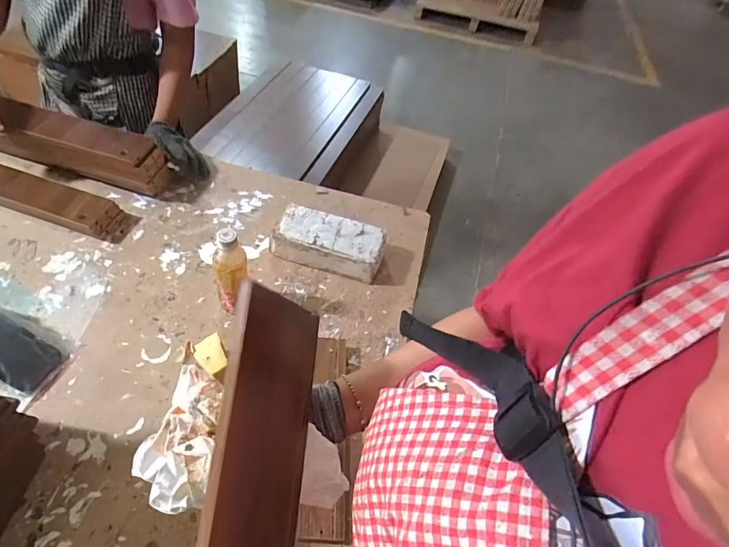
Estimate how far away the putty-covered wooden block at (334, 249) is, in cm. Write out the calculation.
Edges: (275, 228), (382, 258)
Actual size ≈ 22.0 cm
Size in the image = √((382 − 275)² + (258 − 228)²) = 111 px
Focal length ≈ 390 px
Distance from the camera = focal length × actual size / size in the image = 390 × 22.0 / 111 = 77.3 cm
